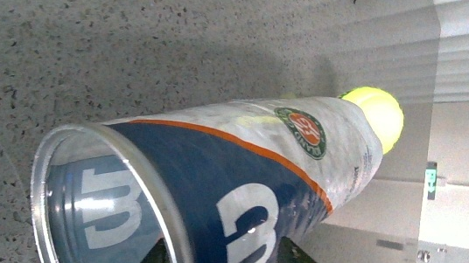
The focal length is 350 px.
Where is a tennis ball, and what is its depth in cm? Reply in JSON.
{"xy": [382, 111], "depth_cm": 29.1}
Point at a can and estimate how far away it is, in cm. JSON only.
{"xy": [220, 181], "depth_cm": 9.8}
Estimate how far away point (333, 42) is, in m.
0.360
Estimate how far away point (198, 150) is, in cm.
10.1
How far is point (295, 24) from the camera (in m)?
0.287
